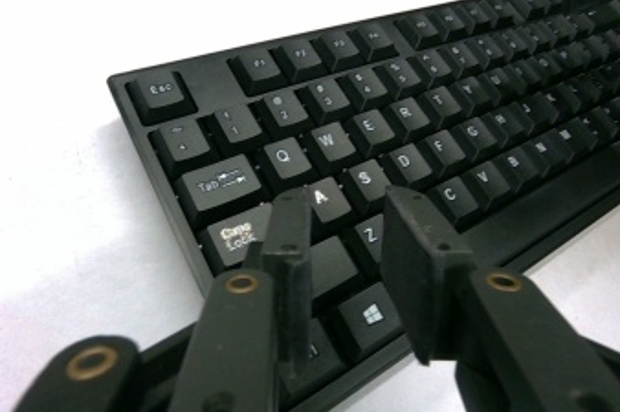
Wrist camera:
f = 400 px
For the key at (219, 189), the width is 17 millimeters.
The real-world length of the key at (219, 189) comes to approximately 24 millimeters.
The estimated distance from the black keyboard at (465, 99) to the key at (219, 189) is 114 millimeters.
